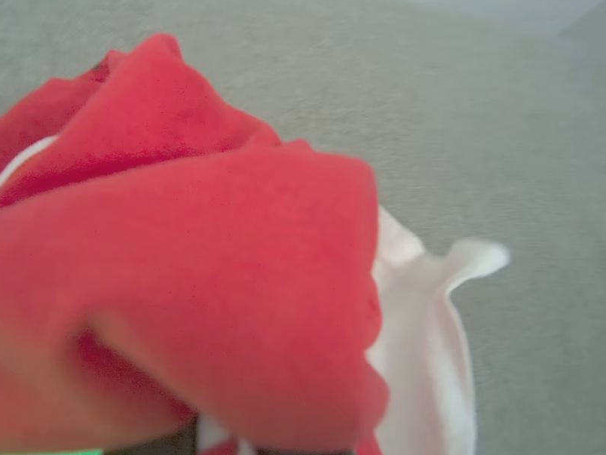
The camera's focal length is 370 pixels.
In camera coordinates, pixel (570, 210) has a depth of 0.32 meters.
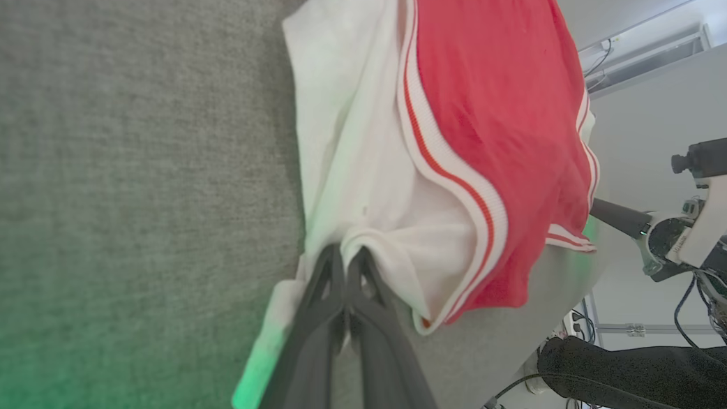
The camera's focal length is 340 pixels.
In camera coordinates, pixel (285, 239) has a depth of 0.10 meters.
